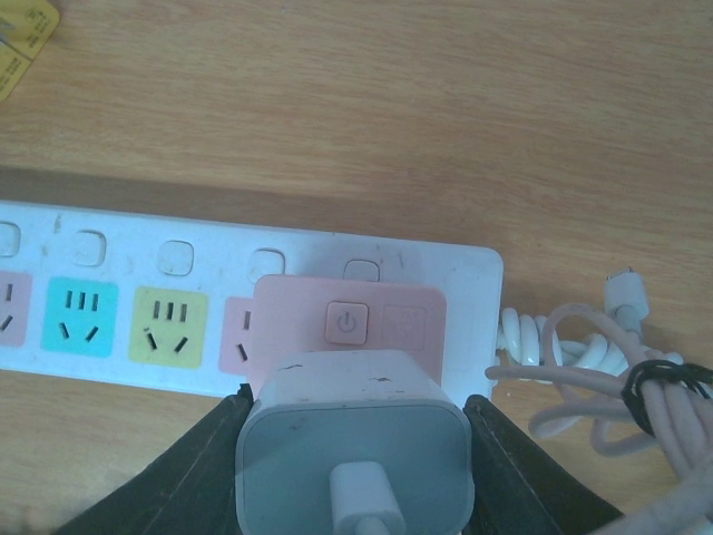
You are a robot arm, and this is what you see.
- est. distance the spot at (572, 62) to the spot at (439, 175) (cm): 8.7
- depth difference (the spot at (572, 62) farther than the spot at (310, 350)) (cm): 8.7
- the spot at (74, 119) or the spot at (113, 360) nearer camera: spot at (113, 360)
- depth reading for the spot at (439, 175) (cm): 21.9
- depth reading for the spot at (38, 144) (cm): 23.2
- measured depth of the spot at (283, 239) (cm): 19.3
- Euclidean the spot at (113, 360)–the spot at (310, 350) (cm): 11.6
